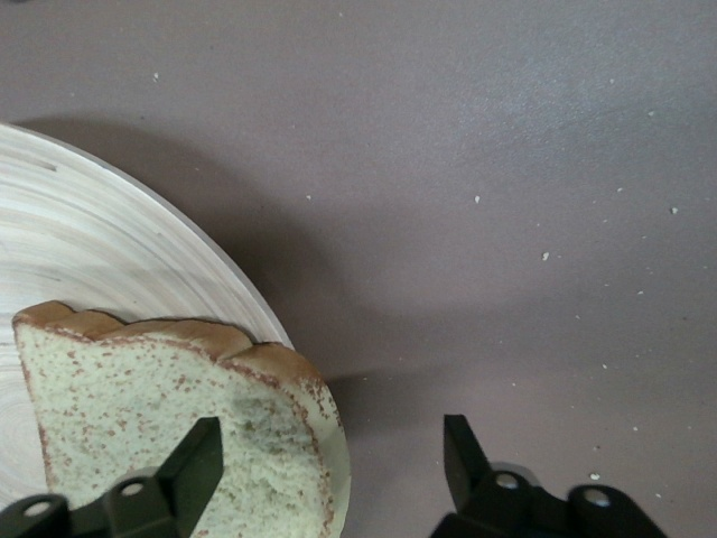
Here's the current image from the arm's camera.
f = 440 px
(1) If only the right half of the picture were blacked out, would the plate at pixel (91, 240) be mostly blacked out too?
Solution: no
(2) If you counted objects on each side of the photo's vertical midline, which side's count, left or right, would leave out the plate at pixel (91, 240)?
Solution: right
